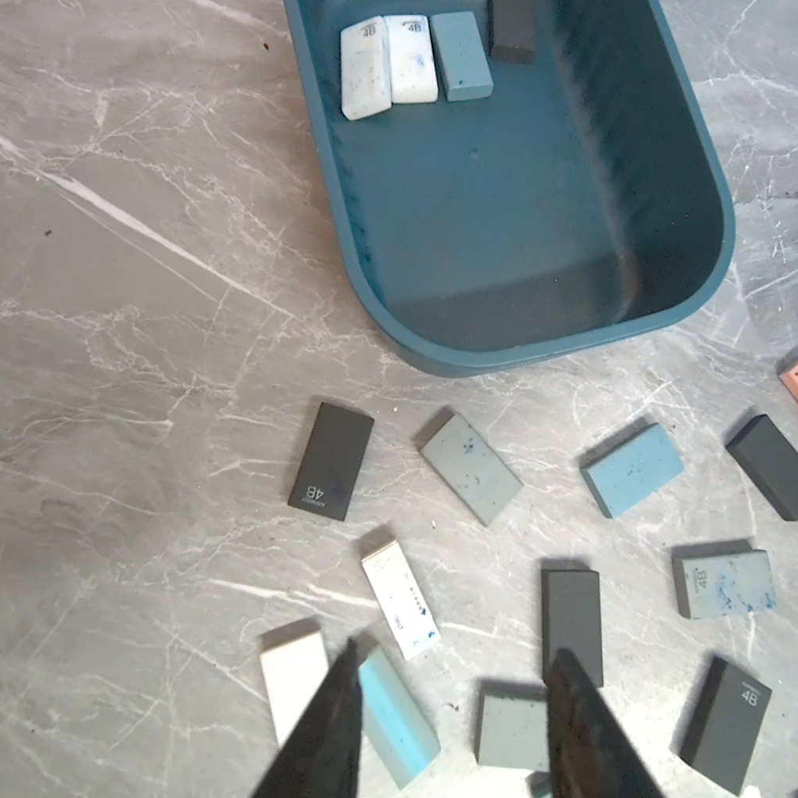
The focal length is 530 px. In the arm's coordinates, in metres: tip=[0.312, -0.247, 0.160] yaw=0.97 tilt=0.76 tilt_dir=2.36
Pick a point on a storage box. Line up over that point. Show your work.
Storage box: pixel (496, 205)
Where the gripper would land: (406, 598)
Offset right in the picture ~ 0.044 m
Offset up in the picture ~ 0.180 m
Picture right, in the arm's axes = (cos(yaw), sin(yaw)) = (cos(0.97), sin(0.97)) = (0.565, 0.825)
Picture up, in the arm's axes = (-sin(yaw), cos(yaw)) = (-0.825, 0.565)
Move = offset right * picture right + offset up * picture up = 0.044 * (0.565, 0.825) + 0.180 * (-0.825, 0.565) = (-0.124, 0.138) m
New position = tip + move = (0.312, -0.247) + (-0.124, 0.138) = (0.188, -0.109) m
Length of the move = sqrt((-0.124)**2 + 0.138**2) = 0.186 m
Lined up already (within 0.02 m)? 0.186 >= 0.02, so no
